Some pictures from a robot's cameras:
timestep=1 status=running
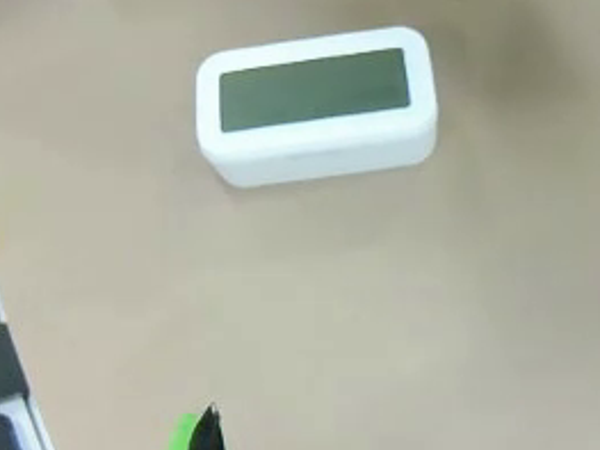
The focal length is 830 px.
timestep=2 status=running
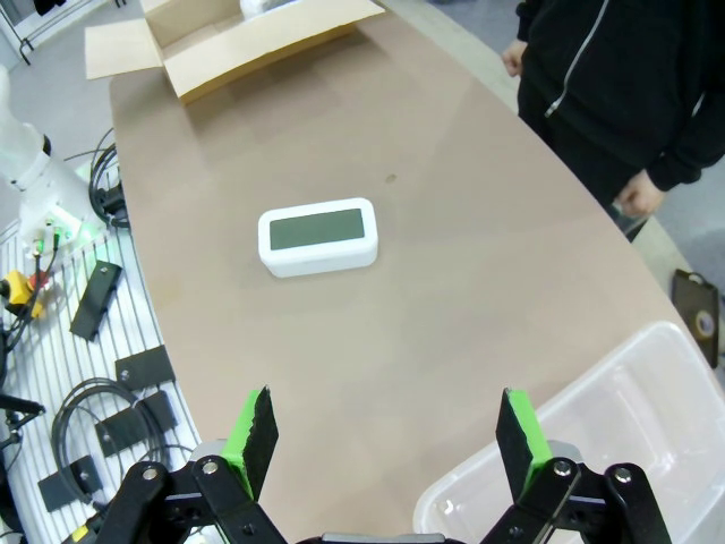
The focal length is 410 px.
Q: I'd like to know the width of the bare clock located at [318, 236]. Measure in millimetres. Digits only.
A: 71
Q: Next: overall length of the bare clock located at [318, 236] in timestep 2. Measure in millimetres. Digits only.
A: 124
